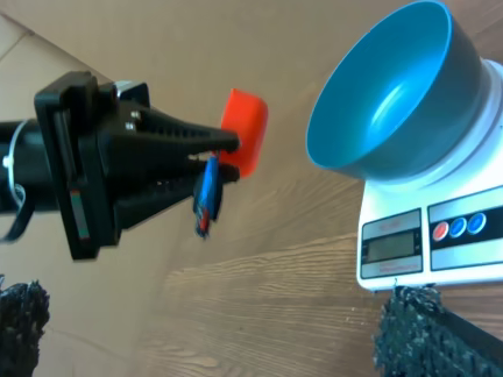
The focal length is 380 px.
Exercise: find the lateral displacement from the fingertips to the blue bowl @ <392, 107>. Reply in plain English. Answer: The off-center distance of the blue bowl @ <392, 107> from the gripper centerline is 0.181 m right.
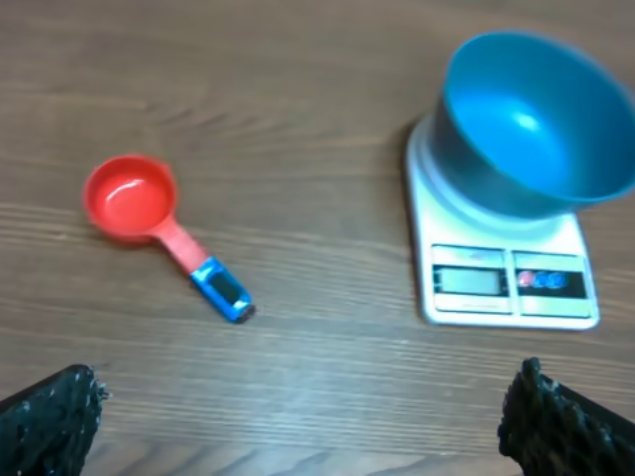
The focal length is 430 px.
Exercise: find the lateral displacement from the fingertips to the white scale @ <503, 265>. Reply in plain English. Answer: The off-center distance of the white scale @ <503, 265> from the gripper centerline is 0.161 m right.
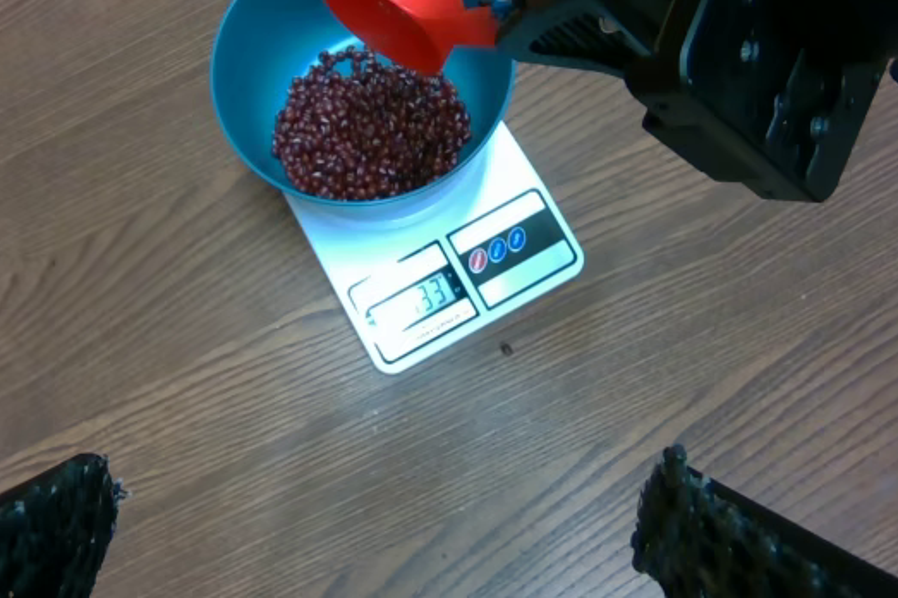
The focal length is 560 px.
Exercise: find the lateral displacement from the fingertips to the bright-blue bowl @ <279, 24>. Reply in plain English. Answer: The off-center distance of the bright-blue bowl @ <279, 24> from the gripper centerline is 0.068 m left.
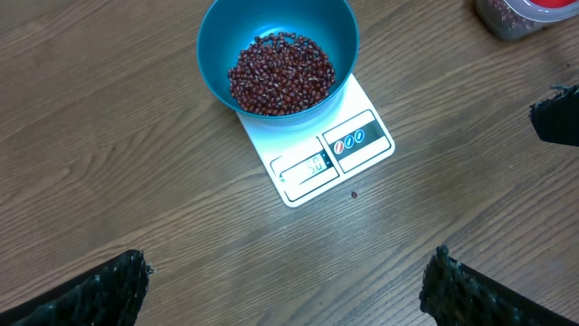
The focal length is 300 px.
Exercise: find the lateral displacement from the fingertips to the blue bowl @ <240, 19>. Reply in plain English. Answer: The off-center distance of the blue bowl @ <240, 19> from the gripper centerline is 0.061 m left.
